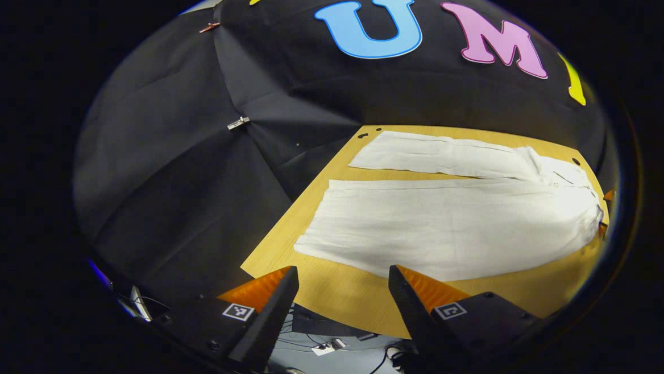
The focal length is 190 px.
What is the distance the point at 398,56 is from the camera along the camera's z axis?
1.338 feet

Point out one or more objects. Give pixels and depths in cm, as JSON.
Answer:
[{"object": "white trousers", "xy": [457, 224], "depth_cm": 29.1}]

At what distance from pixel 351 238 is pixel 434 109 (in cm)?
59.8

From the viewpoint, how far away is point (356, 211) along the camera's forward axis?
40.6cm

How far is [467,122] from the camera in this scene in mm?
515

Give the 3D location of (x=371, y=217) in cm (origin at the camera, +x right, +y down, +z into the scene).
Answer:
(8.5, 7.4, 38.0)

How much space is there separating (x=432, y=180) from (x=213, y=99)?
3.018ft

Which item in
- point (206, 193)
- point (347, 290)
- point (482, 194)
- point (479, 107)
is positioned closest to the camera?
point (347, 290)

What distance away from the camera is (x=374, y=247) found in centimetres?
31.4

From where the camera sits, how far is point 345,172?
562 millimetres

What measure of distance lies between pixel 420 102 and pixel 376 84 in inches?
7.05

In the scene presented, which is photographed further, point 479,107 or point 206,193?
point 206,193

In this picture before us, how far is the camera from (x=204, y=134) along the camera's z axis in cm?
62.1

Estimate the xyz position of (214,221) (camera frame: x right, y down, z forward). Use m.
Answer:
(-0.563, 0.181, 0.721)

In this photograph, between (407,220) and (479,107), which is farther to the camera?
(479,107)

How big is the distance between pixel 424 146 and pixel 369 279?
492mm

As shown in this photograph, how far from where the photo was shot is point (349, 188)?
47.6 centimetres

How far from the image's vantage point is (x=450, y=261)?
241mm
